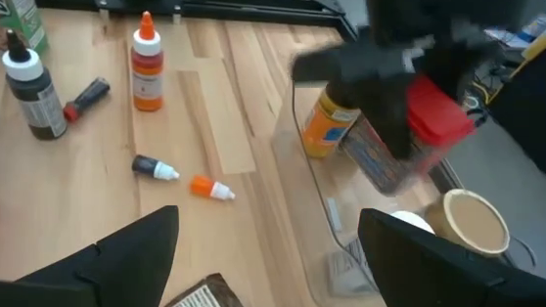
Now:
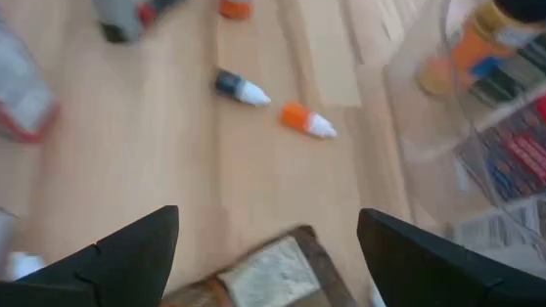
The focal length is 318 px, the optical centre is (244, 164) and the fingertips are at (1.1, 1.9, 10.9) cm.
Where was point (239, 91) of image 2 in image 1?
[153, 171]
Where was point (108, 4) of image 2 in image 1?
[37, 110]
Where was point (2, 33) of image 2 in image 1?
out of view
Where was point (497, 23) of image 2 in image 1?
[331, 107]
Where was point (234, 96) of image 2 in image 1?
[150, 174]
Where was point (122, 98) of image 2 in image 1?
[52, 185]
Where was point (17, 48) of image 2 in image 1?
out of view
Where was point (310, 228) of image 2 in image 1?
[220, 276]
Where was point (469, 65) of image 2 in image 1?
[322, 134]
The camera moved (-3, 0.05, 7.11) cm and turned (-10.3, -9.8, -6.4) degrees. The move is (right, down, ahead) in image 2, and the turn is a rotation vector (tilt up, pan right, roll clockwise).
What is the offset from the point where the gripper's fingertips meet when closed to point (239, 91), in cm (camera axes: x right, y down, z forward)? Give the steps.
Same point in image 1: (153, 171)
Lens distortion: small
With the camera's turn undone = (153, 171) rotated by (10.3, 9.8, 6.4) degrees = (212, 107)
Disparity in x = 212 − 239 = -27 px
Pixels from centre = 212 − 244 = -32 px
Depth = (focal length × move right − pixels from centre × move ahead) ÷ disparity = (318 × (-3) − (-32) × 7.11) ÷ (-27) = (-954 − (-227.52)) ÷ (-27) = -726.48 ÷ (-27) = 26.9 cm
Right of the camera = (x − centre x) × depth ÷ focal length = (239 − 244) × 26.9 ÷ 318 = -0.4 cm
Down from the camera = (y − centre y) × depth ÷ focal length = (91 − 164) × 26.9 ÷ 318 = -6.2 cm
Offset = (right, down, depth) − fingertips = (-0.4, -6.2, 26.9) − (1.1, 1.9, 10.9) = (-1.5, -8.1, 16.0) cm
Is that point where the fingertips would close? no
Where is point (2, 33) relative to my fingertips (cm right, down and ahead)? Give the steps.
Same point in image 1: out of view, so can't triangulate
Estimated depth ≈ 18.2 cm
Right of the camera ≈ -14.1 cm
Down from the camera ≈ -7.6 cm
Offset = (right, down, depth) − fingertips = (-14.1, -7.6, 18.2) − (1.1, 1.9, 10.9) = (-15.2, -9.5, 7.3) cm
Is that point where the fingertips would close? no
